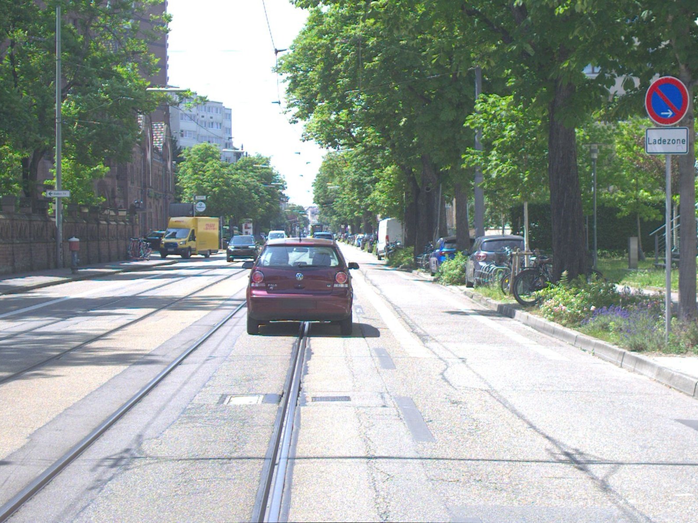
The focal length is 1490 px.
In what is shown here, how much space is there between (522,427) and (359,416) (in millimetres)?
1376

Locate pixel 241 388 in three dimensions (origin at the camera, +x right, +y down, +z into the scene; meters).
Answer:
(-1.05, 1.23, 14.57)

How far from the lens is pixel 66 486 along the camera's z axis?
9.10m

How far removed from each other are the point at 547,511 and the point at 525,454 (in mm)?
2225

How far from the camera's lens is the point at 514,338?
22.2 metres

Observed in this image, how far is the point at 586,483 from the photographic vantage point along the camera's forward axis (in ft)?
30.7

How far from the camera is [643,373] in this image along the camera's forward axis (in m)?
17.5

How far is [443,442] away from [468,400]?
2836 mm

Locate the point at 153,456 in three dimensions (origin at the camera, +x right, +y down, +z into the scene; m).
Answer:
(-1.33, 1.32, 10.20)

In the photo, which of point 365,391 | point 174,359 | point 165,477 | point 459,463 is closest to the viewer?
point 165,477

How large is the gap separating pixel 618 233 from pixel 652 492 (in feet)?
210

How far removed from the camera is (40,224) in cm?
5731

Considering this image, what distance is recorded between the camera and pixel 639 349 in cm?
1889

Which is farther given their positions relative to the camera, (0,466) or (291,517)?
(0,466)

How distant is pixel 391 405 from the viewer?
13339 mm

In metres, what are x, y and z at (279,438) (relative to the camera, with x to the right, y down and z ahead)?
(-0.51, 1.31, 11.14)

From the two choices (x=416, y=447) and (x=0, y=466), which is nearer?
(x=0, y=466)

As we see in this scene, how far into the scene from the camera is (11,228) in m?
51.7

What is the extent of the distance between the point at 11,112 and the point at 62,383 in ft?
140

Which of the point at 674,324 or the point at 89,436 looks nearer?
the point at 89,436

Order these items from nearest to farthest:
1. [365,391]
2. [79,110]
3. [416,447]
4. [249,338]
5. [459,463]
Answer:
1. [459,463]
2. [416,447]
3. [365,391]
4. [249,338]
5. [79,110]

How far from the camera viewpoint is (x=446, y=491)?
8.90 metres

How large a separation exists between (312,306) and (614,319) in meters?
4.50
